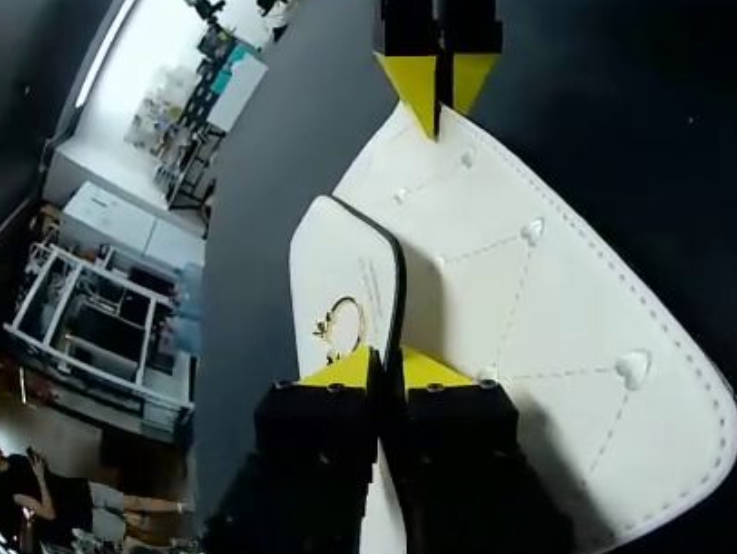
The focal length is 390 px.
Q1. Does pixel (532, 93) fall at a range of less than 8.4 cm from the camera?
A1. nope

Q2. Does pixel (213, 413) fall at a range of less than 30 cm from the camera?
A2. nope

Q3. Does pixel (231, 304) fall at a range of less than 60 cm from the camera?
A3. yep

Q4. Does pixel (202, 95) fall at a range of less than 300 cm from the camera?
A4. nope

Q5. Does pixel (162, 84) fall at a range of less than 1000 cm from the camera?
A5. yep

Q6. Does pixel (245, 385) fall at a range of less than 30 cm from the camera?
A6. nope

